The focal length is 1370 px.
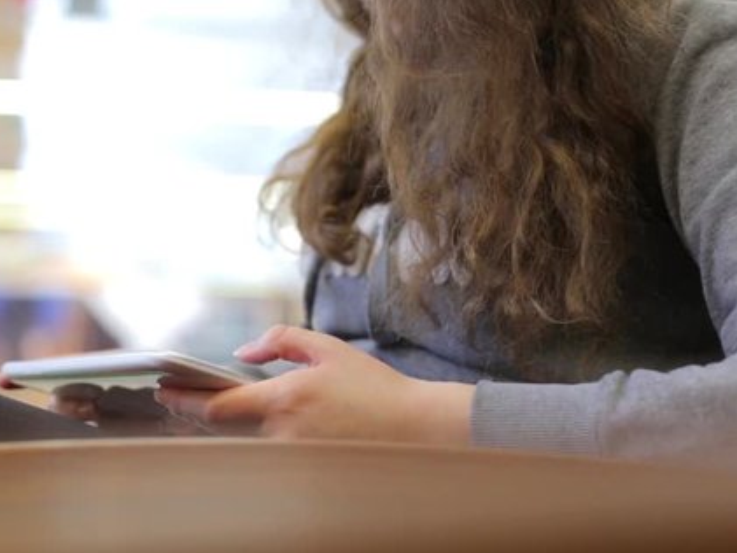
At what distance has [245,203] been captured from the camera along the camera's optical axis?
20.6 feet

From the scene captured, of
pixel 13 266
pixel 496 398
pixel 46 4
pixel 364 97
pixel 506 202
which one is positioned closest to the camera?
pixel 496 398

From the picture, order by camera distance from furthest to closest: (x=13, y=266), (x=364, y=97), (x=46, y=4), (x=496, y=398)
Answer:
(x=13, y=266) → (x=46, y=4) → (x=364, y=97) → (x=496, y=398)

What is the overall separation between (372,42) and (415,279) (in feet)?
0.63

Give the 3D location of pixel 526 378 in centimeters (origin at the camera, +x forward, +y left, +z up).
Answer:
(93, -11, -7)

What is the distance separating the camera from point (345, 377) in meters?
0.73

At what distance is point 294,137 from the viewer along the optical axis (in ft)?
5.16

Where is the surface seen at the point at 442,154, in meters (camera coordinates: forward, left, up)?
(0.95, -0.05, 0.08)

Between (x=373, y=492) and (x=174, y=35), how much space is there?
5399 millimetres

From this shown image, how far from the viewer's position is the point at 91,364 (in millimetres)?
746

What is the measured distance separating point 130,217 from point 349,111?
4671 mm

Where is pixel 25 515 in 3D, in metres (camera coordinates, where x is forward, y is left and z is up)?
(0.23, 0.06, -0.04)

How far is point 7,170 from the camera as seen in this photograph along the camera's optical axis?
643 centimetres

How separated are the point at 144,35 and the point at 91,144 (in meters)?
0.52

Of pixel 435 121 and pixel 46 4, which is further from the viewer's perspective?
pixel 46 4

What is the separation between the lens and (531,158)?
0.91 metres

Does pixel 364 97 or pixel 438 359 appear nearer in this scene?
pixel 438 359

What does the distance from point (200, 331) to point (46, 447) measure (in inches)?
215

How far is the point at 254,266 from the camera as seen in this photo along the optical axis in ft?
19.4

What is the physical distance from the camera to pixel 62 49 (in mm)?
5463

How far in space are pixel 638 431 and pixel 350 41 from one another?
73 centimetres

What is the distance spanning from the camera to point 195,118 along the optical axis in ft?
18.6

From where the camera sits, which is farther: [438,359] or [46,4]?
[46,4]
